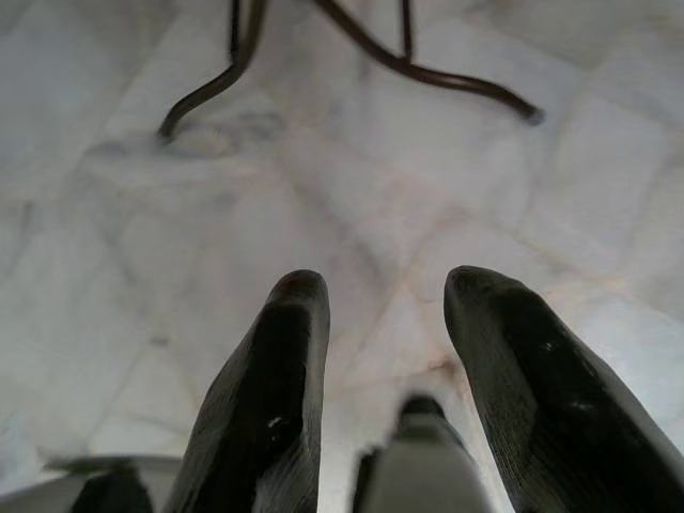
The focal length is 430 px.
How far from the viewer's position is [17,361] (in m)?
0.790

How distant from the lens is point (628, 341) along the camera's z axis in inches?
23.63

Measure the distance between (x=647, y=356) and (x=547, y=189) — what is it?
270 millimetres

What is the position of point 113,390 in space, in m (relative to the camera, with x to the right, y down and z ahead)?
(-0.384, 0.229, 0.723)

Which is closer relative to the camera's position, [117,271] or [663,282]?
[663,282]

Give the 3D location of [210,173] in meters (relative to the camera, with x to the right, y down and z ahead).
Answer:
(-0.248, -0.151, 0.806)

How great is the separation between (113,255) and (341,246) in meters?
0.440

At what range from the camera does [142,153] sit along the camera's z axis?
0.827 metres

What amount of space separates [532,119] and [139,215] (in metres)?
0.719

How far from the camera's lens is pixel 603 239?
2.064 ft

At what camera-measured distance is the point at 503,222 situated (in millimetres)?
656

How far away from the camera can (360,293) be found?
67.0 cm

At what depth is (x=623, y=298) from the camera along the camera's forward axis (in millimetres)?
611

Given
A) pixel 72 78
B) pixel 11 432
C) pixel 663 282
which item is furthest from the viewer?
pixel 72 78

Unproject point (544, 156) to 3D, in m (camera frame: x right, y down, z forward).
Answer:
(0.318, -0.154, 0.675)

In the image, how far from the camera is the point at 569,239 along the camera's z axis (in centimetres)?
63.6

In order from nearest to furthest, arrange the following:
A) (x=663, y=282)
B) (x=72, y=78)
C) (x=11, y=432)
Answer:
(x=663, y=282) → (x=11, y=432) → (x=72, y=78)

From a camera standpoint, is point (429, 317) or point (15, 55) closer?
point (429, 317)

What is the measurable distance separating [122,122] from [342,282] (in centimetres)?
55.2

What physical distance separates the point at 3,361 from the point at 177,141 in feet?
1.700

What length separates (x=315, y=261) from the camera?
0.700m

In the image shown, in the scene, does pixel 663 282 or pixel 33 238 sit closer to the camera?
pixel 663 282

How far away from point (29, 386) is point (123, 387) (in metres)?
0.201
